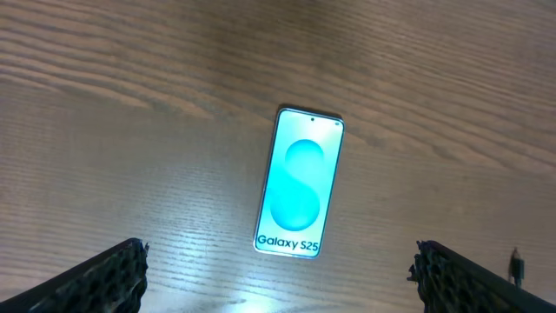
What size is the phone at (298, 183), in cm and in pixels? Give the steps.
Physical size ≈ 15.1 cm
Opposite edges: (286, 254), (312, 110)
Size in pixels = √((312 - 286)² + (254 - 110)²) = 146 px
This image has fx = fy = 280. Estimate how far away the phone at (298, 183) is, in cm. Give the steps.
Depth = focal length × physical size / size in pixels = 280 × 15.1 / 146 = 29.0 cm
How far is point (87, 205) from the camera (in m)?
0.264
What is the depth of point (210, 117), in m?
0.275
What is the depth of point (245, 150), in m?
0.283
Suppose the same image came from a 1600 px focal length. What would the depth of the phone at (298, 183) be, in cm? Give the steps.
Depth = focal length × physical size / size in pixels = 1600 × 15.1 / 146 = 165.5 cm
